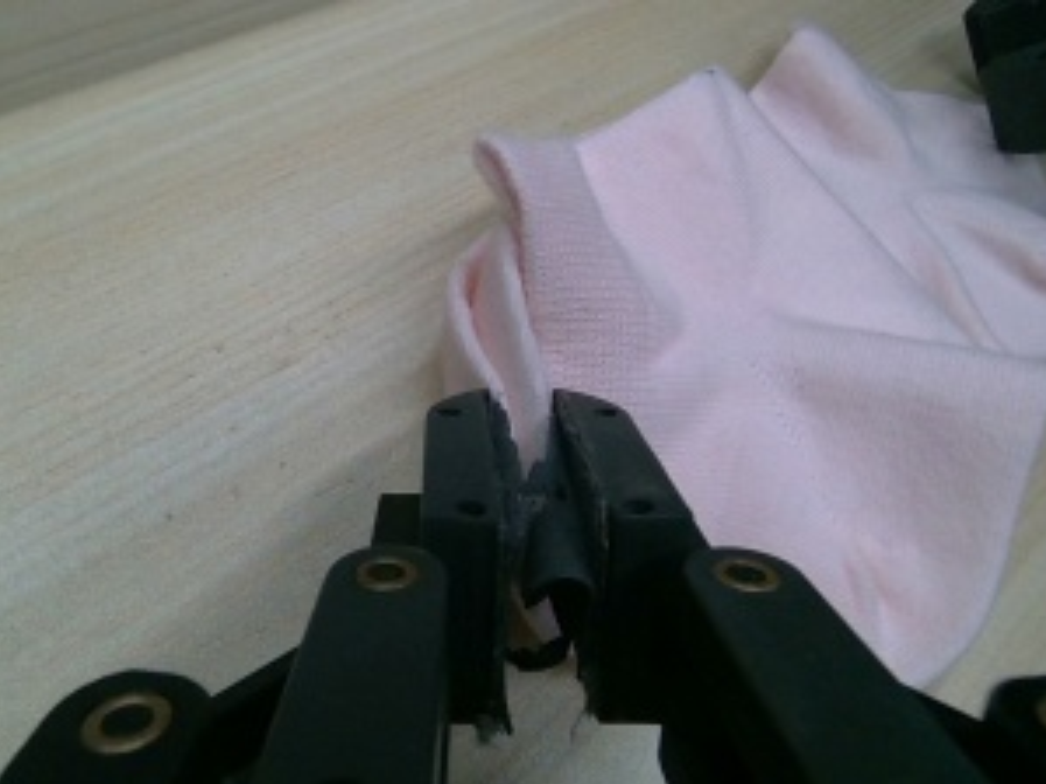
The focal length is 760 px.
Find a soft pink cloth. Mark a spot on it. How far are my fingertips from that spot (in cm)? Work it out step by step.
Where the fingertips would meet: at (519, 471), depth: about 11.4 cm
Soft pink cloth: at (778, 264), depth: about 12.4 cm
Ahead = object depth - fingertip depth = 12.4 - 11.4 = 1.0 cm
Right of the fingertips: about 4.3 cm
Down from the fingertips: about -3.3 cm
Straight-line distance = sqrt(ahead^2 + right^2 + down^2) = sqrt(1.0^2 + 4.3^2 + (-3.3)^2) = 5.5 cm
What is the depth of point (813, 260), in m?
0.126
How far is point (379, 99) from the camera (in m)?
0.155
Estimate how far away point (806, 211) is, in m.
0.130
